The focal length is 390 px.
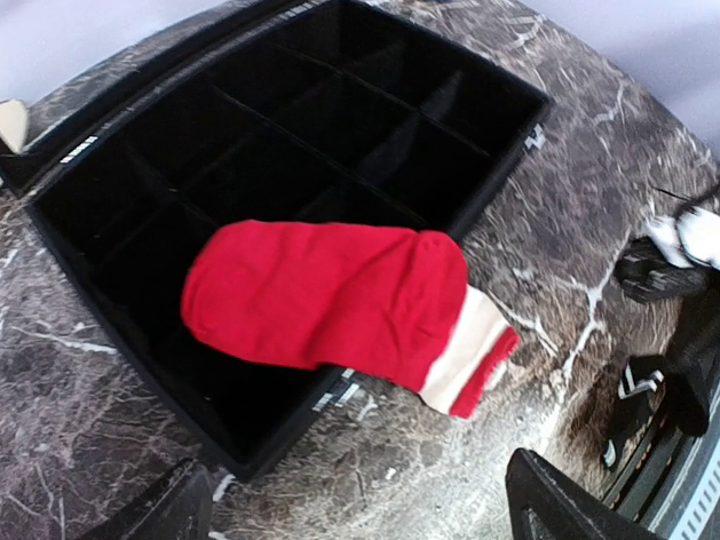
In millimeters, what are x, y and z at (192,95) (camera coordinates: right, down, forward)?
(-134, -141, 275)

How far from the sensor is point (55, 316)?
24.7 centimetres

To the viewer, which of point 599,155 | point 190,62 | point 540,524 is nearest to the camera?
point 540,524

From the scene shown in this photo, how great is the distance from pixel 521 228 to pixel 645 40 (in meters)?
0.487

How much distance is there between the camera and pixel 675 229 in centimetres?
15.8

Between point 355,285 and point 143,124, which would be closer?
point 355,285

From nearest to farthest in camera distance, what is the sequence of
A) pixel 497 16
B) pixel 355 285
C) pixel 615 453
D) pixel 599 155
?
pixel 355 285
pixel 615 453
pixel 599 155
pixel 497 16

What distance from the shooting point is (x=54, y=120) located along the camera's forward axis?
0.340 meters

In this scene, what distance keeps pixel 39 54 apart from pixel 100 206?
31.5 cm

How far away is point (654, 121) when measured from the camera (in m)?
0.419

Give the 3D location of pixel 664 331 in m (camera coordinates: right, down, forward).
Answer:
(0.278, 0.055, 0.281)

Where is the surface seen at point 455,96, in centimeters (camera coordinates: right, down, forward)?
(8.8, -15.9, 33.0)

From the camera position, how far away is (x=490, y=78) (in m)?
0.300

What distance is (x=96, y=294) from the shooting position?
19.2 cm

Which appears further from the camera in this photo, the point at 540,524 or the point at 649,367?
the point at 649,367

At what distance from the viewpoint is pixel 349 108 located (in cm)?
30.5

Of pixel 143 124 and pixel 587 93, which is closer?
pixel 143 124

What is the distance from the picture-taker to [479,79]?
1.011 feet

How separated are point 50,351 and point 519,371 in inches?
13.98

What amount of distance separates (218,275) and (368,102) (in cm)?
18.6

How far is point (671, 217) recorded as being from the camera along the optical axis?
165mm

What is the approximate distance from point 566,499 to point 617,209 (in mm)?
366

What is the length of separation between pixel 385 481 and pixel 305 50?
37.7cm
